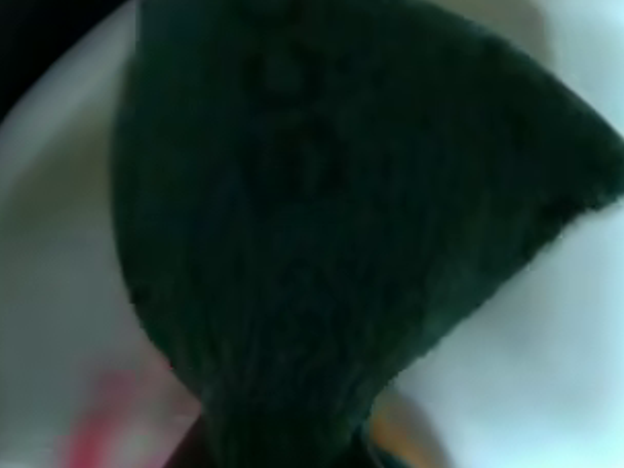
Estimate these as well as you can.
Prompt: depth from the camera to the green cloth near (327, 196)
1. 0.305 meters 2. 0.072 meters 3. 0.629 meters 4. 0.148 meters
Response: 2

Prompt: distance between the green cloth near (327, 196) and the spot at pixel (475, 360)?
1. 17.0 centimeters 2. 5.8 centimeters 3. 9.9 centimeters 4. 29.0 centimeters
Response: 2

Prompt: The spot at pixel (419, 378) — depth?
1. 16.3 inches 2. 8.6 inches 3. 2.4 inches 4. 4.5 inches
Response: 4

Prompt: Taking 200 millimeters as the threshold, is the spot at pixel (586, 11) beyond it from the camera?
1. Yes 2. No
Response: 2

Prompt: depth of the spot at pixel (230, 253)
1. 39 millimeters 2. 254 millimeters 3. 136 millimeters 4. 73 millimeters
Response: 4

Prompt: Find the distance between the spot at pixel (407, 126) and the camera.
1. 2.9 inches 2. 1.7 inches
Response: 1

